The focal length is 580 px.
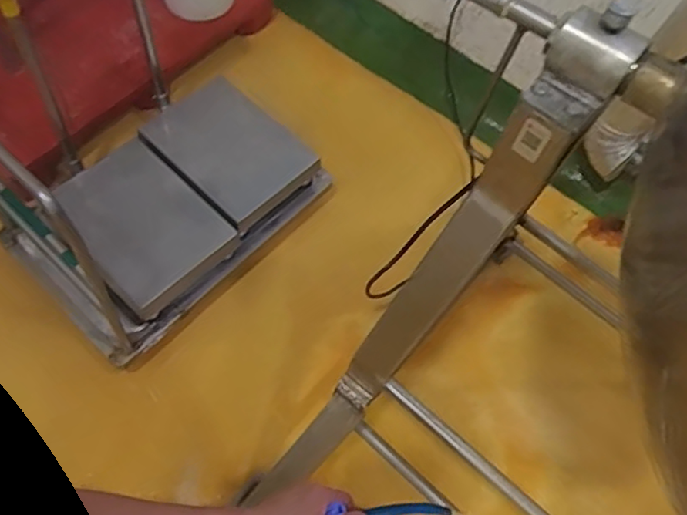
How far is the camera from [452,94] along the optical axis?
2.18m

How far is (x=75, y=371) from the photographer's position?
58.39 inches

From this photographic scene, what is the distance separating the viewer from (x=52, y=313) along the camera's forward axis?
144.6cm

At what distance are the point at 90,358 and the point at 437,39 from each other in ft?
4.91

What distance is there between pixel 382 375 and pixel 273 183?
3.582 ft

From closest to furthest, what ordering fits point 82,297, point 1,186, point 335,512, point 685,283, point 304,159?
point 685,283, point 335,512, point 1,186, point 82,297, point 304,159

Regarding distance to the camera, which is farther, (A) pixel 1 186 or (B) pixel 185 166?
(B) pixel 185 166

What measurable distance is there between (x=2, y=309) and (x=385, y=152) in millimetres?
1341

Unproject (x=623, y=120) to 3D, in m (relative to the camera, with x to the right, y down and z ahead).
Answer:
(0.793, -0.390, 1.728)

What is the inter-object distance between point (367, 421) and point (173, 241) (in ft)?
2.22

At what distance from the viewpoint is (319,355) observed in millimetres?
1610

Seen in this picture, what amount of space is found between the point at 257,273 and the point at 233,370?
28.9 centimetres

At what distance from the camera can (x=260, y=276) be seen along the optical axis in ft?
5.54

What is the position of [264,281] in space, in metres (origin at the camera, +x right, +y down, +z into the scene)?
(-0.232, 0.068, 1.686)

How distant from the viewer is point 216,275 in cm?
154.7

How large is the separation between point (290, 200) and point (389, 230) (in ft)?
0.99

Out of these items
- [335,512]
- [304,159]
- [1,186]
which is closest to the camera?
[335,512]

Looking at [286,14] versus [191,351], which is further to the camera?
[286,14]

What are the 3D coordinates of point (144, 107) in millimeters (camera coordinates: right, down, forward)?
(-615, -465, 1764)

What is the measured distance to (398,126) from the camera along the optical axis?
2122mm

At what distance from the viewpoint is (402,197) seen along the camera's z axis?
5.798ft

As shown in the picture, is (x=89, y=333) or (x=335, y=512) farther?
(x=89, y=333)

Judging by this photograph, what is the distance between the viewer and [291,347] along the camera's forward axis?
63.69 inches
